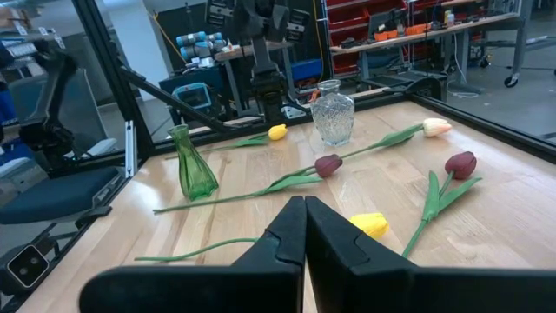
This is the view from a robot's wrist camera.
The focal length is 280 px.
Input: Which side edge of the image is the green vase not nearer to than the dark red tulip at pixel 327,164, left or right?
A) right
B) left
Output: A
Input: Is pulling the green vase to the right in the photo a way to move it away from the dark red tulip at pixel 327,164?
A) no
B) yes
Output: A
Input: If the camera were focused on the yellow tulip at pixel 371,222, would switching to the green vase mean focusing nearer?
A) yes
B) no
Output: B
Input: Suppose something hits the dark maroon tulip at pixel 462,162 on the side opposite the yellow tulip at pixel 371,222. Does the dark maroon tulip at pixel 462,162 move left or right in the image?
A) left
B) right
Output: A
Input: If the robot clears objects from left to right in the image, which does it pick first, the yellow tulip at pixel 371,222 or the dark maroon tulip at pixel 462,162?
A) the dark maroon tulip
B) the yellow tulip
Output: B
